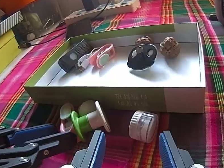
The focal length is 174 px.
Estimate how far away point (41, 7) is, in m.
0.555
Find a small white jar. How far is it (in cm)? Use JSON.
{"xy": [144, 126], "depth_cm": 14.4}
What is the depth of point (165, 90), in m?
0.153
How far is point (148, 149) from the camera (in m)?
0.152
